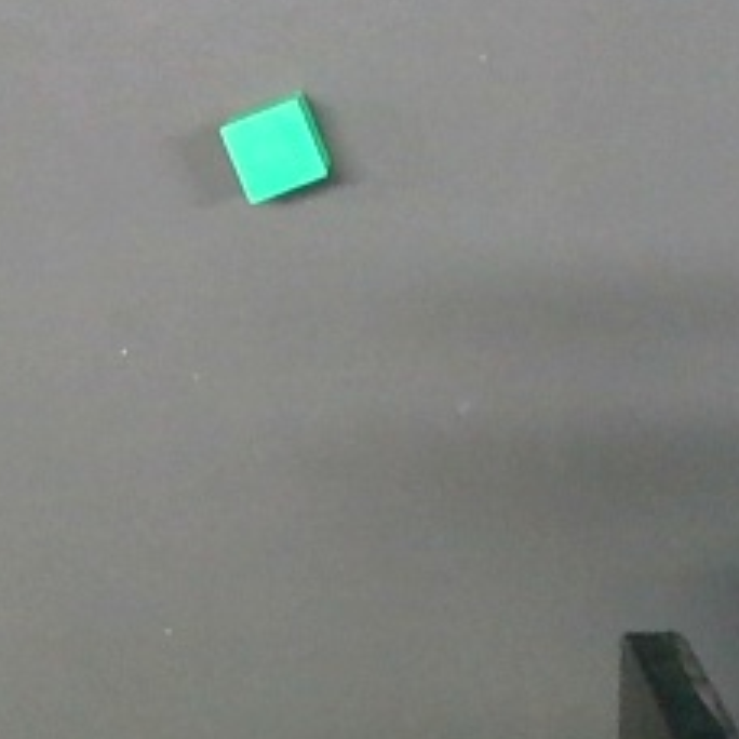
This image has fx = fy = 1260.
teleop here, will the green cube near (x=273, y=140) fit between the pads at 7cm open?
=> Yes
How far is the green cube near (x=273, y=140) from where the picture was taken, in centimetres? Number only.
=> 53.2
